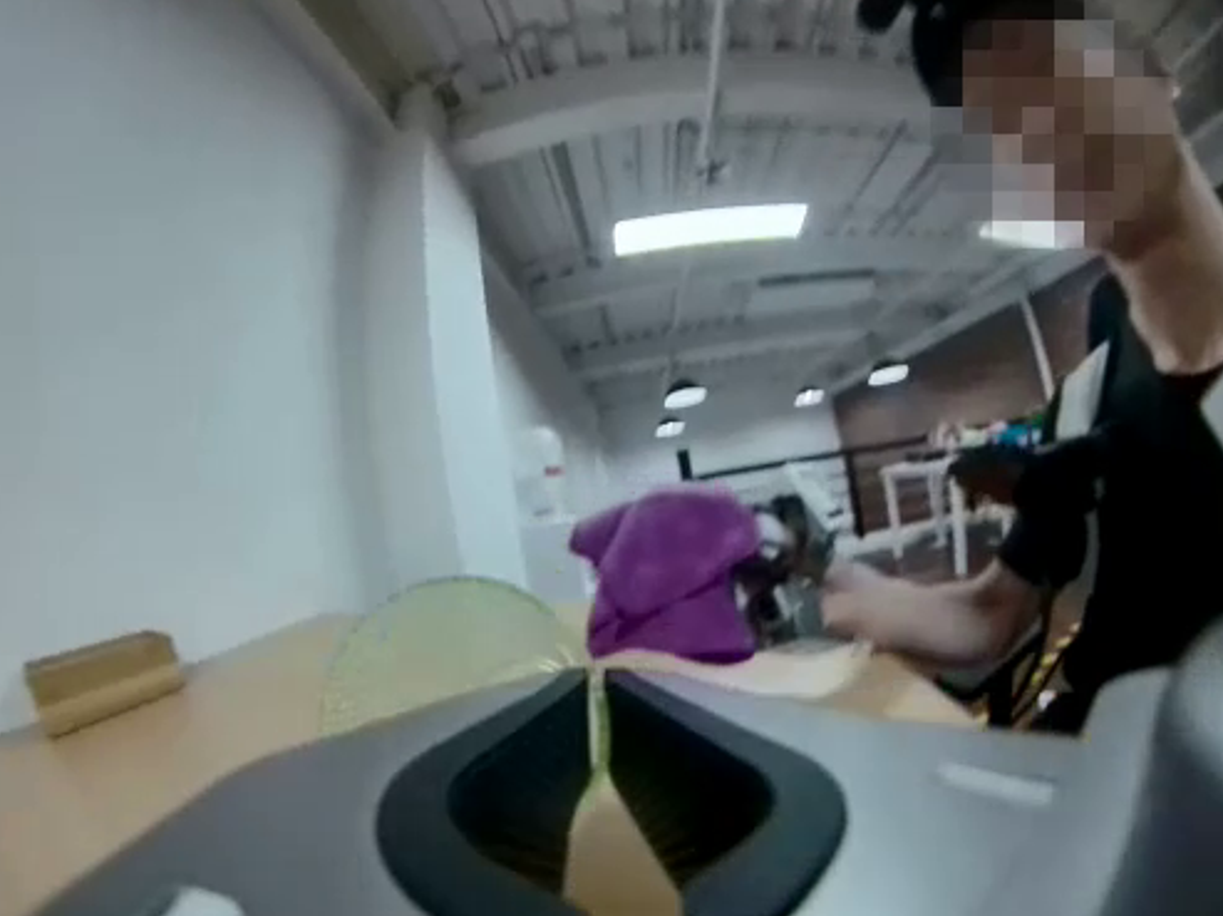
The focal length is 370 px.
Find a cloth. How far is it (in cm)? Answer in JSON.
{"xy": [663, 554], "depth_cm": 21.9}
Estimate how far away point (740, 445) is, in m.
4.40
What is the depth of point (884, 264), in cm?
252.8
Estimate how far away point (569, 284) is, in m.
3.08
